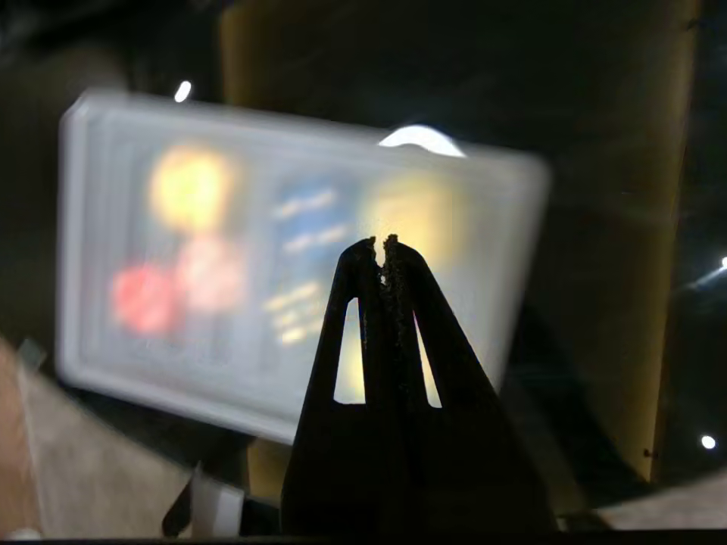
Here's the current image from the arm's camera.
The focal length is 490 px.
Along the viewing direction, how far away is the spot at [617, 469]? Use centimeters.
34.3 cm
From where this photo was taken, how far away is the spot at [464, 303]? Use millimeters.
301 mm
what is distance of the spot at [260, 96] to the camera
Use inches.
12.7 in
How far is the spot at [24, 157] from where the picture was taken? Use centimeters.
36.2 cm
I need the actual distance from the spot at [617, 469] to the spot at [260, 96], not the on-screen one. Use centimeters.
35.1 cm
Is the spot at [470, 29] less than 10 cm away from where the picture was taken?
no
